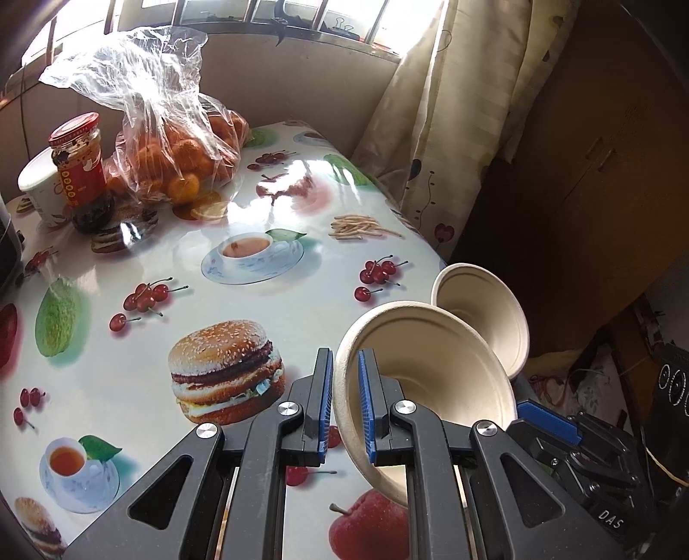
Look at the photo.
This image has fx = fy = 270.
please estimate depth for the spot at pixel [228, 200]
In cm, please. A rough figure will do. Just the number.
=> 30
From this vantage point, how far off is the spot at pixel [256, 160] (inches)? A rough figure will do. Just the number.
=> 14
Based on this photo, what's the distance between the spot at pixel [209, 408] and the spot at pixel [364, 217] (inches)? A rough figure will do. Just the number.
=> 11
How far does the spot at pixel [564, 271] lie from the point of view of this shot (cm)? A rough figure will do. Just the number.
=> 63
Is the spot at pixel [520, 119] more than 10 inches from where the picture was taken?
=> Yes.
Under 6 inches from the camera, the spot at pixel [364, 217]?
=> No.
